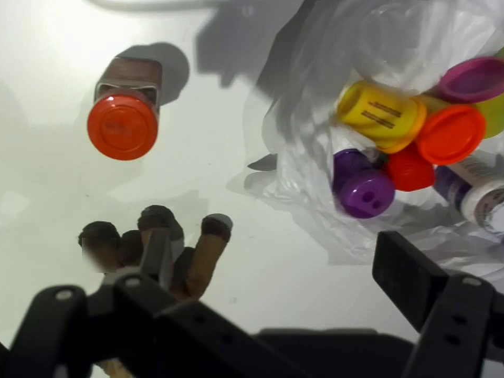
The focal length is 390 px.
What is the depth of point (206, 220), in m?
0.400
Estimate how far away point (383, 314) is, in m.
0.507
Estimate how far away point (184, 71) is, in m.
0.326
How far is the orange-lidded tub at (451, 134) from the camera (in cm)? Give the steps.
Physical size ≈ 5.4 cm
Edge pixels: (421, 129), (486, 131)
Size in pixels = sqrt((486 - 421)^2 + (131 - 129)^2) = 65 px
Depth = focal length * physical size / size in pixels = 390 * 5.4 / 65 = 32.4 cm
